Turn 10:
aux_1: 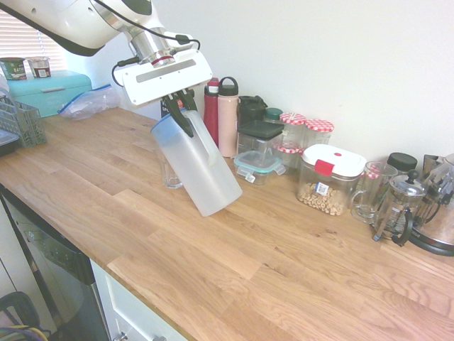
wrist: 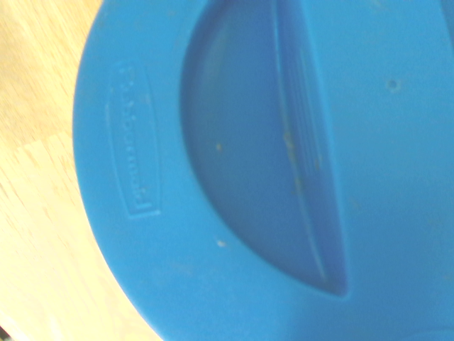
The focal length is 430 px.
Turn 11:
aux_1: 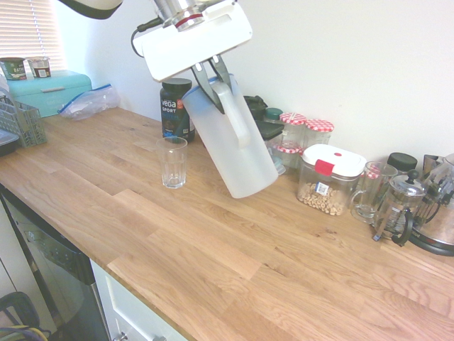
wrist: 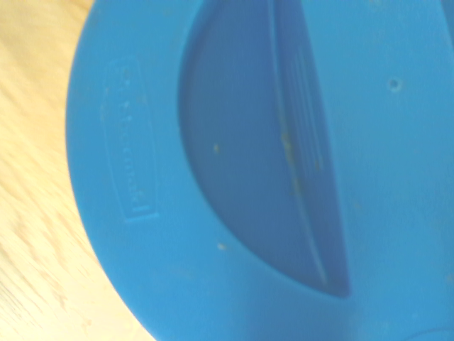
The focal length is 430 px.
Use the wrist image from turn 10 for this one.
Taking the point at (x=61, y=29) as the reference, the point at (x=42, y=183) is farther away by 6.0 centimeters.
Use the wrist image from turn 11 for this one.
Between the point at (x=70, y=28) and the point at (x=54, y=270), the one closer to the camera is the point at (x=70, y=28).
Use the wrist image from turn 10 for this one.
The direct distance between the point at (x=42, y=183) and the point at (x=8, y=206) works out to 3.6 centimeters.
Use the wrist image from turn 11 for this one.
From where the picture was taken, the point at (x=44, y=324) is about 42.9 centimeters away.
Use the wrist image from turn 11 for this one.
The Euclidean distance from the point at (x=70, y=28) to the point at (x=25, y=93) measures 6.4 centimeters.
